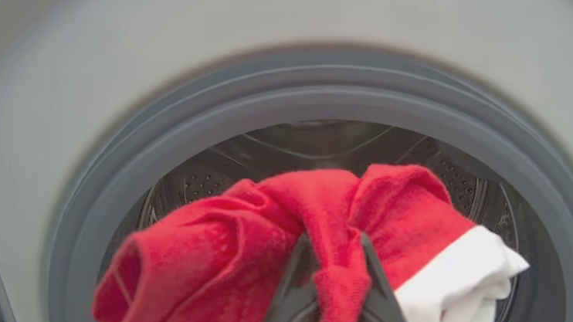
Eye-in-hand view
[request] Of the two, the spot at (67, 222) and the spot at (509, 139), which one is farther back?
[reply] spot at (67, 222)
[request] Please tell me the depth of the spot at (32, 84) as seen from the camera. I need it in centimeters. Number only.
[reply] 19.6
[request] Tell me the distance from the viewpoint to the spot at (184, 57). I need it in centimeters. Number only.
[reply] 18.6
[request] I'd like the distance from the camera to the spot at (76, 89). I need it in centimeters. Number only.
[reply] 19.5
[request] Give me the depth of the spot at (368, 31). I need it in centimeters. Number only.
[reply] 17.4
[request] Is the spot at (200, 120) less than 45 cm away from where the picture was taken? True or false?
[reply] True.
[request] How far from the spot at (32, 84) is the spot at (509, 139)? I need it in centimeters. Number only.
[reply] 23.1
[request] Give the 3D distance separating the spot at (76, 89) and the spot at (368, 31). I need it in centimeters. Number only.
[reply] 13.9
